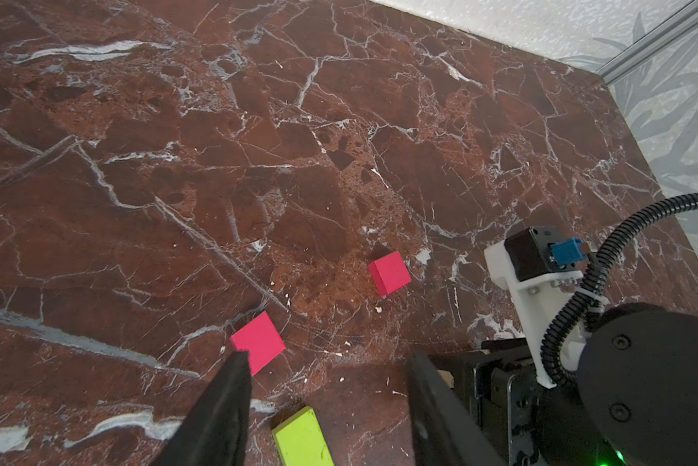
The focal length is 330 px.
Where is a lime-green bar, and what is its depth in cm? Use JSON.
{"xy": [300, 444], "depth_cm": 22.6}
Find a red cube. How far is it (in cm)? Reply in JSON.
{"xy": [390, 272], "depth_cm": 30.6}
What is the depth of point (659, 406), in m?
0.115
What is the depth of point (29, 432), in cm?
19.2
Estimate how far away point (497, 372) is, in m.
0.207
